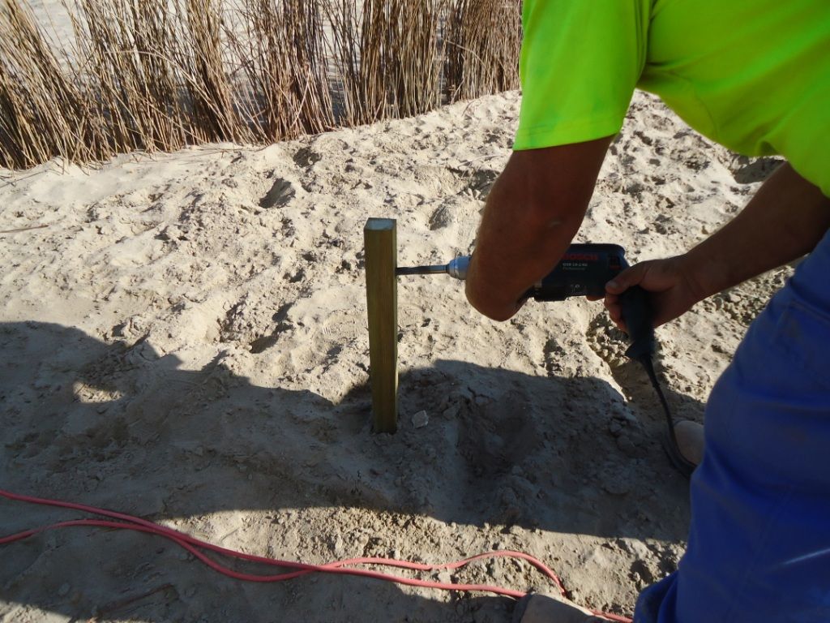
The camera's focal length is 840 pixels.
How long is the drill handle at its longest point in feet?
0.4 ft

Report the depth value at the drill bit @ (438, 269). Report lengths in feet.
4.7 ft

How much distance separates the camera from the wooden stake in feet?
5.0 ft

Is the width of the drill handle above 0.075 ft? Write 1 for yes and 0 for no.
1

For a 0.2 ft opening, is the wooden stake narrow enough? Write 1 for yes and 0 for no.
1

